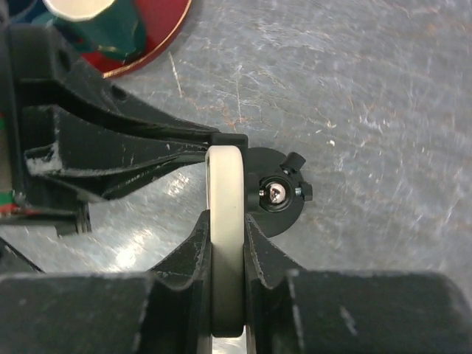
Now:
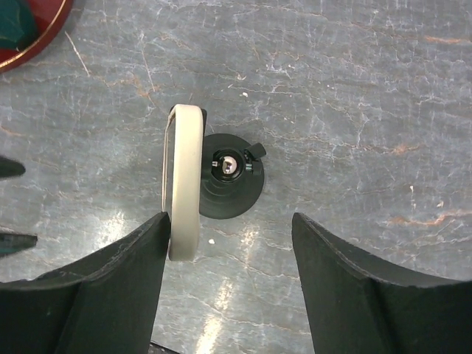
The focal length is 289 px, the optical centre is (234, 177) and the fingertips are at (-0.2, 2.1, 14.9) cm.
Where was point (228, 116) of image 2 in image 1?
[311, 162]
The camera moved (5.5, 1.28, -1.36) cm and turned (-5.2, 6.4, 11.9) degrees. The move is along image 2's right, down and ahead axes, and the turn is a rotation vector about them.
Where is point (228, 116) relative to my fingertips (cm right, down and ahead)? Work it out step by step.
Match in image 1: (311, 162)
Lens distortion: small
Corrected for the turn = (311, 162) rotated by (5.2, -6.4, -11.9) degrees = (271, 124)
Parallax in x = 271 - 228 = 43 px
Pixels from centre = 271 - 234 = 37 px
Depth = (focal length · move right - pixels from centre · move ahead) / parallax = (289 · 5.5 - 37 · (-1.36)) / 43 = (1589.5 - (-50.32)) / 43 = 1639.82 / 43 = 38.1 cm
Right of the camera = (x - centre x) · depth / focal length = (228 - 234) · 38.1 / 289 = -0.8 cm
Down from the camera = (y - centre y) · depth / focal length = (116 - 177) · 38.1 / 289 = -8.0 cm
From the fingertips = (right, down, depth) - fingertips = (-0.8, -8.0, 38.1) - (-0.2, 2.1, 14.9) = (-0.6, -10.1, 23.2) cm
Would the fingertips close on that exact spot? no
